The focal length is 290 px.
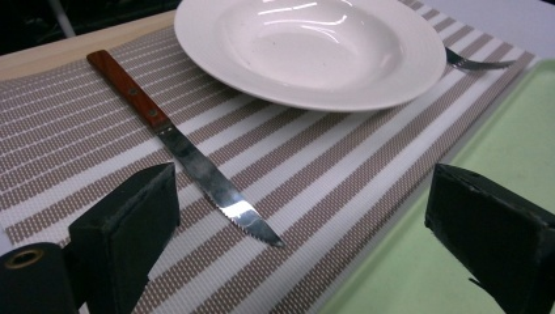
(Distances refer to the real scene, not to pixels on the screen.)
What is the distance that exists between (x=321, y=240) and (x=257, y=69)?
14.0 cm

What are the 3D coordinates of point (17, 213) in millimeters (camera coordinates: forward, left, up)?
(143, 132, -29)

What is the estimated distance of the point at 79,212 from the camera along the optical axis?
0.478 ft

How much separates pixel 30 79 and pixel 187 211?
0.18 m

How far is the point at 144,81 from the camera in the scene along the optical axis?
21.3 cm

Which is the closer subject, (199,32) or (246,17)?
(199,32)

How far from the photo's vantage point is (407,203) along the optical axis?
16.5cm

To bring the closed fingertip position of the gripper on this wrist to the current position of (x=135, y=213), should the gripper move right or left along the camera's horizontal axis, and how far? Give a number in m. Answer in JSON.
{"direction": "left", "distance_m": 0.044}

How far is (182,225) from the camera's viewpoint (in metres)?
0.15

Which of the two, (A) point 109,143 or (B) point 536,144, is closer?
(A) point 109,143

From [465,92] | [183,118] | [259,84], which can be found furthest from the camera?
[465,92]

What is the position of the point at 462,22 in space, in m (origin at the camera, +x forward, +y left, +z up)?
(0.334, -0.220, 0.160)

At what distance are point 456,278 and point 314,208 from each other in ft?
0.26

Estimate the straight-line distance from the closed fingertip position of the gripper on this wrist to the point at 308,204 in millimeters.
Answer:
52

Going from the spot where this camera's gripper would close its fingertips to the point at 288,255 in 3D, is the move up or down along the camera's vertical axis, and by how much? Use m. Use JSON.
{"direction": "down", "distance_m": 0.042}

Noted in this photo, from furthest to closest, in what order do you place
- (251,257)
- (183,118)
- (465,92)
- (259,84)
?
(465,92) > (183,118) > (259,84) > (251,257)

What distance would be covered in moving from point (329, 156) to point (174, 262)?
10.9 cm

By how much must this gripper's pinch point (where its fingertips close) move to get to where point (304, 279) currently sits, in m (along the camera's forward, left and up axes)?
(0.023, -0.003, -0.051)

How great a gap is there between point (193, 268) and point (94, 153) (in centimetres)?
9.5

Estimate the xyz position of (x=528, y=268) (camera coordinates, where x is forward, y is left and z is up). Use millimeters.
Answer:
(61, -54, -24)

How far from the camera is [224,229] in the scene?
14.8 cm

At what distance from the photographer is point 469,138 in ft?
0.63

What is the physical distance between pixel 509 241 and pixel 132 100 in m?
0.20

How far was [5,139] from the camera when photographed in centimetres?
16.9

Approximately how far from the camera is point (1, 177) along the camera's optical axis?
15.4cm

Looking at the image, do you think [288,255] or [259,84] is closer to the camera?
[288,255]

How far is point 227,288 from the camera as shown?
0.427 feet
